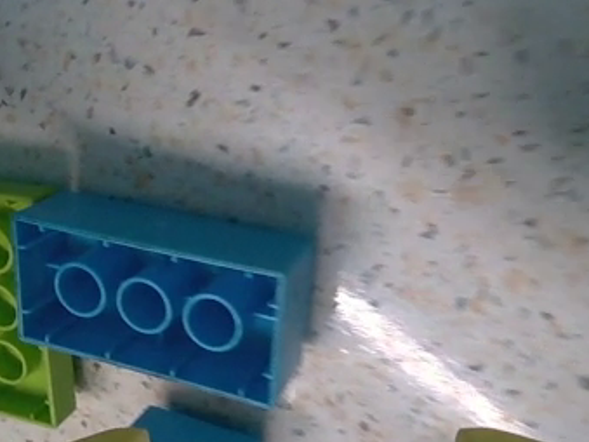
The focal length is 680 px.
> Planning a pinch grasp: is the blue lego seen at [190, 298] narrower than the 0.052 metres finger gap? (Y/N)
Y
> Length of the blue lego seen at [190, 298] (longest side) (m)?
0.066
